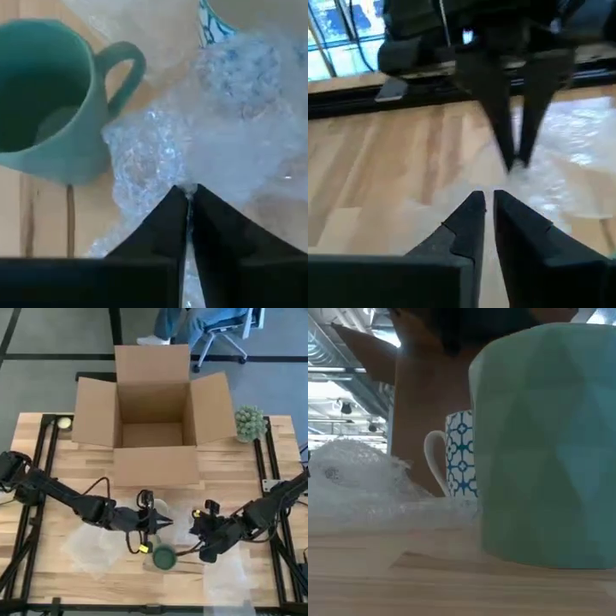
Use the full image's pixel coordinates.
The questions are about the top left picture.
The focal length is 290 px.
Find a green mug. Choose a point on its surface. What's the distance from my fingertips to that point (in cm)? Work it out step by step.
Where the fingertips would meet: pixel (192, 198), depth: about 10.9 cm
Green mug: pixel (23, 93), depth: about 22.0 cm
Forward = object depth - fingertip depth = 22.0 - 10.9 = 11.1 cm
Right of the fingertips: about -11.8 cm
Down from the fingertips: about -6.1 cm
Total distance = sqrt(forward^2 + right^2 + down^2) = sqrt(11.1^2 + (-11.8)^2 + (-6.1)^2) = 17.3 cm
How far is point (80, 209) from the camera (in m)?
0.229
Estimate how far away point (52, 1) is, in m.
0.314
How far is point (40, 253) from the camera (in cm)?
22.0
